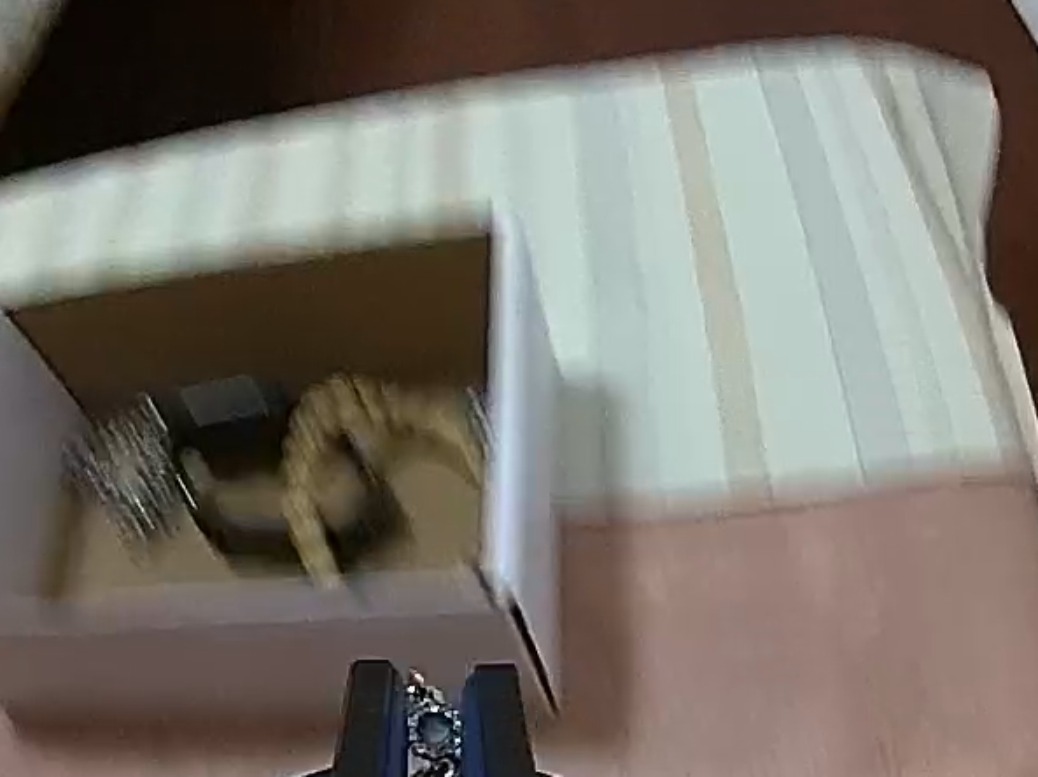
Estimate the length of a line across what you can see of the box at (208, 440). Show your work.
Actual size: about 13.7 cm
Edge pixels: (199, 272), (223, 718)
Size in the image = sqrt((223 - 199)^2 + (718 - 272)^2) = 447 px
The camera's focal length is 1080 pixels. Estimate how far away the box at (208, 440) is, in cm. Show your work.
Distance = focal length * actual size / size in the image = 1080 * 13.7 / 447 = 33.1 cm
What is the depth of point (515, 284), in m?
0.282
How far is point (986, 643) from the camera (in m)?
0.262
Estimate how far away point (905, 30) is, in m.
1.106
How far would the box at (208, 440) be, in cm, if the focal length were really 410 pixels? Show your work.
Distance = focal length * actual size / size in the image = 410 * 13.7 / 447 = 12.6 cm
